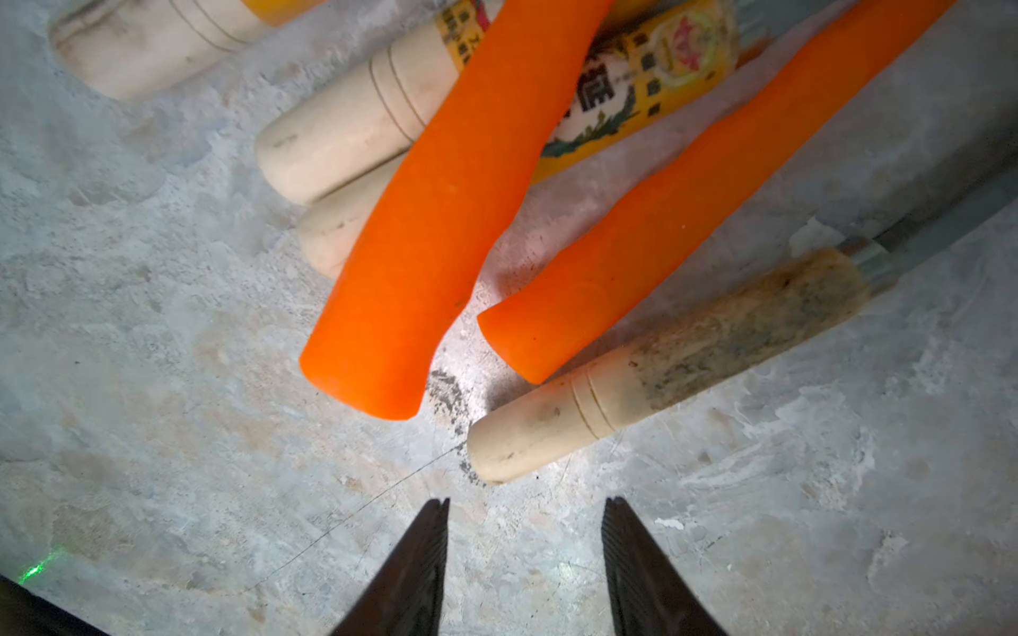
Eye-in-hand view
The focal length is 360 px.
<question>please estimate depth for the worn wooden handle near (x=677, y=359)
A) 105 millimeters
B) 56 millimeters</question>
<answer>A) 105 millimeters</answer>
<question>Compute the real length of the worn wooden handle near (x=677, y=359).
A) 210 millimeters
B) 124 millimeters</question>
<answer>B) 124 millimeters</answer>
